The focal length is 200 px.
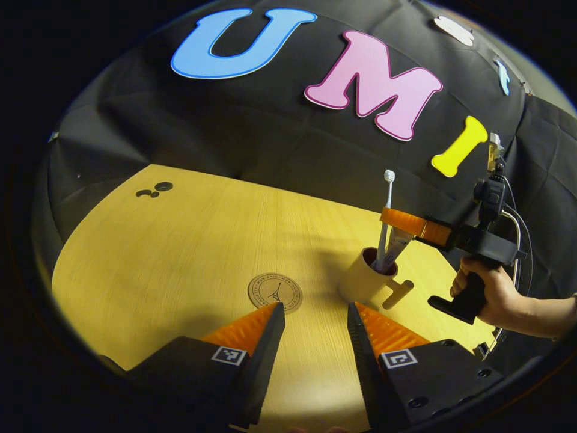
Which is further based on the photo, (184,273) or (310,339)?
(184,273)

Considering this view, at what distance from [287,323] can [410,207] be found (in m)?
0.76

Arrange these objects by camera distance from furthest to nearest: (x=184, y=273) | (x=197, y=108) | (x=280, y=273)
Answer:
(x=197, y=108)
(x=280, y=273)
(x=184, y=273)

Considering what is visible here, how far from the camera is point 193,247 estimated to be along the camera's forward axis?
319 mm

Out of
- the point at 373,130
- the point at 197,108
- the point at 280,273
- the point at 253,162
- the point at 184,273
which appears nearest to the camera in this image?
the point at 184,273

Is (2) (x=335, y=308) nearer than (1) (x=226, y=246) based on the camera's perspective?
Yes

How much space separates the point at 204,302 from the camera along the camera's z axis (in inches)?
9.12

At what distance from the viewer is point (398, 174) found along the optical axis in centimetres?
59.4

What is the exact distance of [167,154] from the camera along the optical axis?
0.51 metres

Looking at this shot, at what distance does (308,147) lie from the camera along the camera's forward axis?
0.52 metres

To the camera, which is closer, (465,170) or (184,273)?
(184,273)

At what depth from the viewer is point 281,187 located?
0.65m

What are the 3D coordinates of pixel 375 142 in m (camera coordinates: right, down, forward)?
(0.256, -0.260, 0.505)

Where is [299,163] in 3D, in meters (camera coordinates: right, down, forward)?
(0.031, -0.187, 0.574)

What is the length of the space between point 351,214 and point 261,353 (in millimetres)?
633

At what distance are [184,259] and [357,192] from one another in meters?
0.60

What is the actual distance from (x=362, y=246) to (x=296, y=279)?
0.810ft

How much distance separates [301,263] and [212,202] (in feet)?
0.93

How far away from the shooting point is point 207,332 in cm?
19.0

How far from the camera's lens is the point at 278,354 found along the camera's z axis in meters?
0.19

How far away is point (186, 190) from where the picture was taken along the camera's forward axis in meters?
0.47

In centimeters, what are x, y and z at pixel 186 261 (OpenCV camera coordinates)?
(-17.6, 8.3, 28.4)

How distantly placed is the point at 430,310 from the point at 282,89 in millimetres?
695
